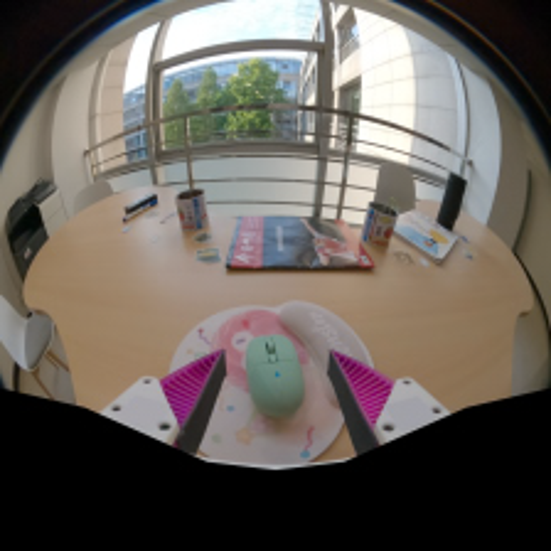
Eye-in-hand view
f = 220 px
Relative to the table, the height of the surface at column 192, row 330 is 0 centimetres.
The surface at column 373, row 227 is 5 centimetres above the table.
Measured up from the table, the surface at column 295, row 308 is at 2 centimetres.
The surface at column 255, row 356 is 3 centimetres above the table.
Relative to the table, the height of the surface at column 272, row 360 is 4 centimetres.
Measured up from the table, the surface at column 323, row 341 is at 2 centimetres.
